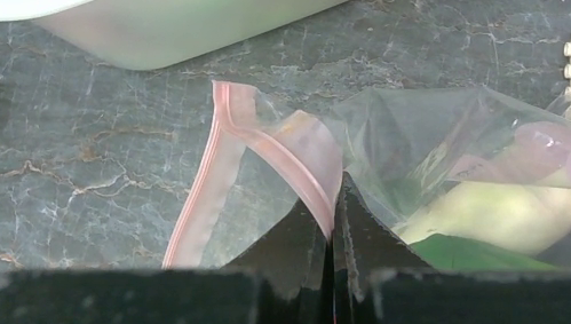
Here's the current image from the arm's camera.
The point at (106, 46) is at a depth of 0.307 m.
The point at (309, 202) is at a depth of 0.114 m.
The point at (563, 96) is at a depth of 0.297 m.
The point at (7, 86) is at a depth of 0.406 m.
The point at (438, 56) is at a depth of 0.334 m.
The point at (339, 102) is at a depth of 0.342 m.
